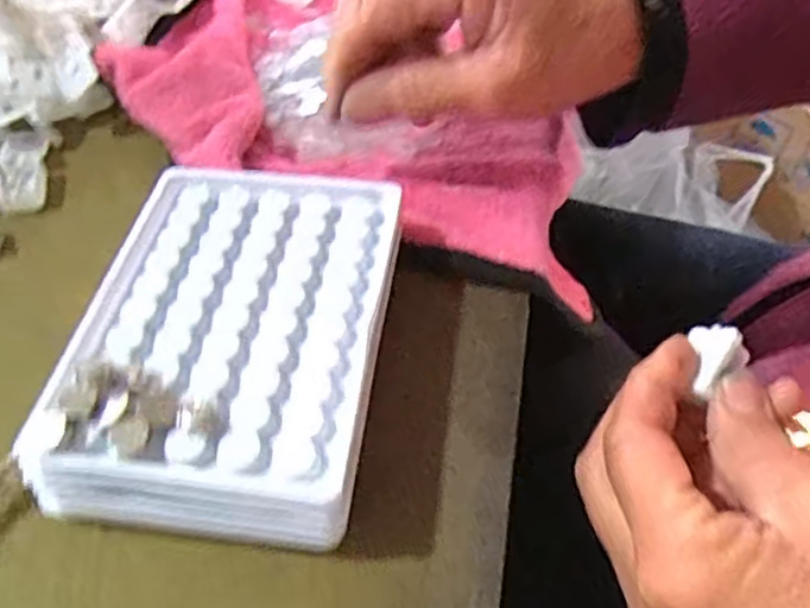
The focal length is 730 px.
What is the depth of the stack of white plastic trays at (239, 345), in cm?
24.8
